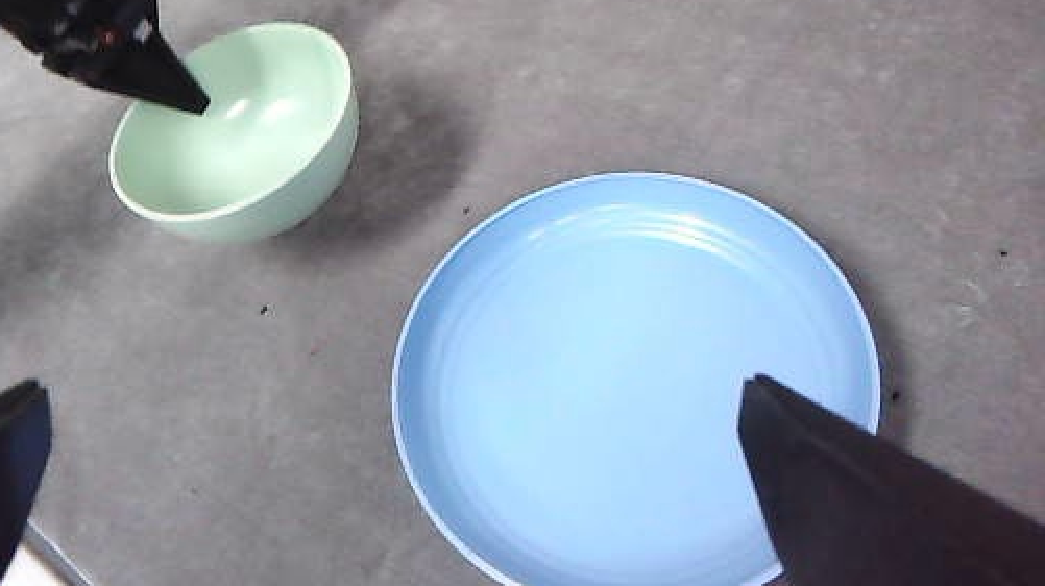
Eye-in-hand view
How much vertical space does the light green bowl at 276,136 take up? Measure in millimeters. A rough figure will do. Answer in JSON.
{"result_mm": 81}

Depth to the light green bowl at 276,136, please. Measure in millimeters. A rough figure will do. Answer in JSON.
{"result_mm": 544}

